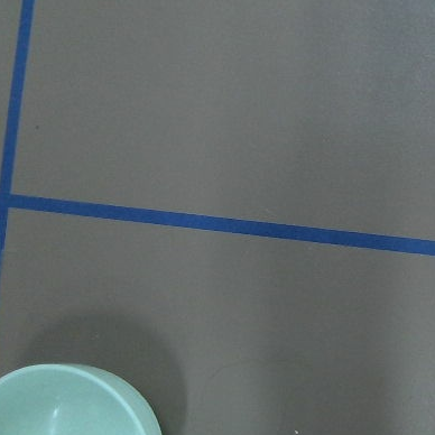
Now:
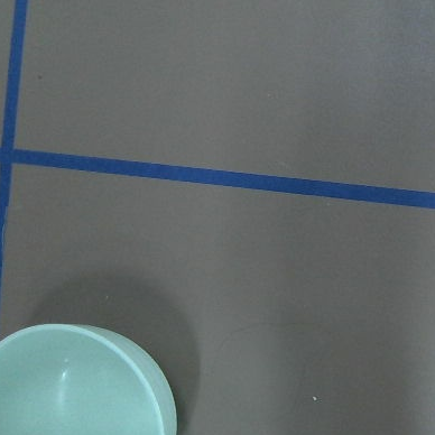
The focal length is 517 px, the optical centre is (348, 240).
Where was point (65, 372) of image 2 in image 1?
[56, 410]
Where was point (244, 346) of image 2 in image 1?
[230, 383]
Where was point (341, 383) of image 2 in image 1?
[322, 418]
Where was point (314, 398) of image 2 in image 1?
[296, 432]
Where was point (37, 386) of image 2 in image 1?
[29, 423]
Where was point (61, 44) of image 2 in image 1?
[58, 97]
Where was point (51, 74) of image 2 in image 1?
[48, 125]
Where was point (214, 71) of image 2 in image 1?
[204, 124]
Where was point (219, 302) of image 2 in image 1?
[206, 340]
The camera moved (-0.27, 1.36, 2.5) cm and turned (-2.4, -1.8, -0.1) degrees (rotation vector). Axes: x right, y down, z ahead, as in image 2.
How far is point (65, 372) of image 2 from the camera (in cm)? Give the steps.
Match in image 1: (56, 410)
Lens distortion: small
Without the rotation = (56, 410) rotated by (2.4, 1.8, 0.1) degrees = (80, 383)
Parallax in x = 80 - 65 = 15 px
Pixels from centre = 80 - 348 = -268 px
Depth = (focal length * move right - pixels from centre * move ahead) / parallax = (517 * (-0.27) - (-268) * 2.5) / 15 = (-139.59 - (-670)) / 15 = 530.41 / 15 = 35.4 cm
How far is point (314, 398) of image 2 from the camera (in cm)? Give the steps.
Match in image 1: (296, 432)
Lens distortion: small
Without the rotation = (296, 432) rotated by (2.4, 1.8, 0.1) degrees = (313, 407)
Parallax in y = 407 - 398 = 9 px, too small to triangulate
Estimated depth: about 34.3 cm
